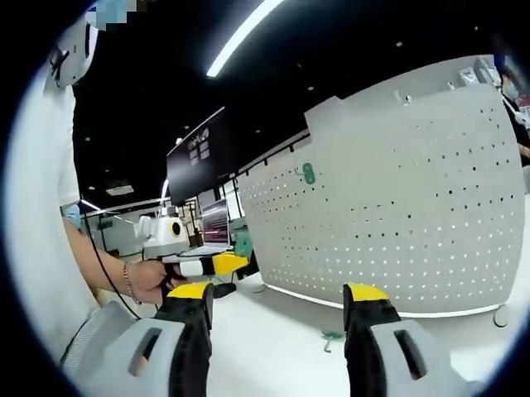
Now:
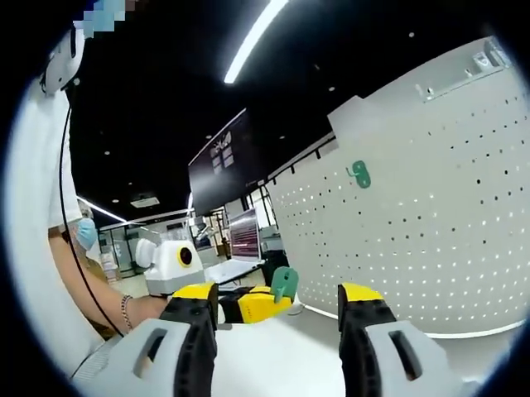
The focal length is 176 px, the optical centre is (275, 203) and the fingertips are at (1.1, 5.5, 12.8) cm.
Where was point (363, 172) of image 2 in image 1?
[310, 172]
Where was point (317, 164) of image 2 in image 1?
[289, 158]
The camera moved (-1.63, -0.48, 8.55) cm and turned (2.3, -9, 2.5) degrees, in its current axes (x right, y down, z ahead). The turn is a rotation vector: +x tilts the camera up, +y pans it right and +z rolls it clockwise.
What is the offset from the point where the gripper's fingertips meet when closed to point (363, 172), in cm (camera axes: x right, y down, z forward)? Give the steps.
In image 1: (310, 172)
Lens distortion: too large to triangulate
Depth: about 25.2 cm
Right of the camera: about 14.0 cm
Down from the camera: about -5.0 cm
From the fingertips = (right, down, depth) - fingertips = (14.0, -5.0, 25.2) - (1.1, 5.5, 12.8) = (12.9, -10.5, 12.4) cm
Would the fingertips close on that exact spot? no
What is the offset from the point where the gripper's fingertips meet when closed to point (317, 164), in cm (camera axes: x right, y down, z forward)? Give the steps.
In image 1: (289, 158)
Lens distortion: too large to triangulate
Depth: about 33.3 cm
Right of the camera: about 8.3 cm
Down from the camera: about -7.8 cm
From the fingertips = (right, down, depth) - fingertips = (8.3, -7.8, 33.3) - (1.1, 5.5, 12.8) = (7.2, -13.3, 20.5) cm
Would the fingertips close on that exact spot? no
